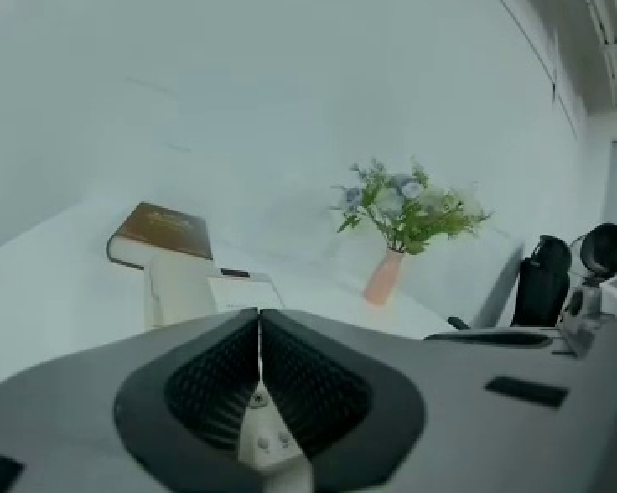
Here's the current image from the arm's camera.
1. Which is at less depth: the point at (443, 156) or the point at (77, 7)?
The point at (77, 7) is nearer.
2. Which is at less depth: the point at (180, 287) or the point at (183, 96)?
The point at (180, 287) is nearer.
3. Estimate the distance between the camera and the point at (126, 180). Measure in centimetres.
Around 44.8 cm.
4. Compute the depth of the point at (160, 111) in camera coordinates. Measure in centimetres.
The camera is 42.4 cm from the point at (160, 111).
